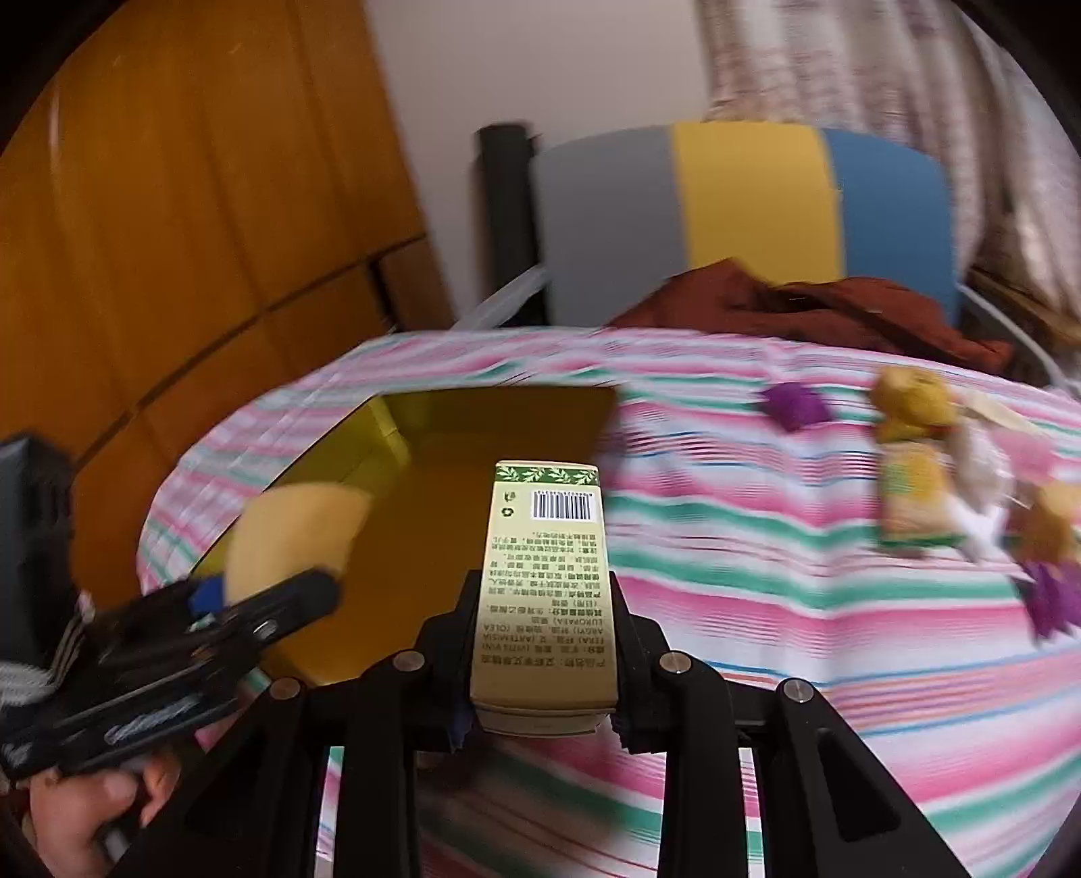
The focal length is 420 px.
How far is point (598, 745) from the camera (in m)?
0.152
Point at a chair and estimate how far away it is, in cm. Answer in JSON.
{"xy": [744, 203], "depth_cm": 71.1}
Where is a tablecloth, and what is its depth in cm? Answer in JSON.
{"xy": [744, 595], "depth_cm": 19.2}
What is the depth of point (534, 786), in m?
0.142
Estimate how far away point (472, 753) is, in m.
0.160
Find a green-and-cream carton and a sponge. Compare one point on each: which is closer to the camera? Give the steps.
Green-and-cream carton: pixel (544, 595), depth: about 9.0 cm
Sponge: pixel (291, 541), depth: about 16.2 cm
Depths: 9.0 < 16.2
Closer: green-and-cream carton
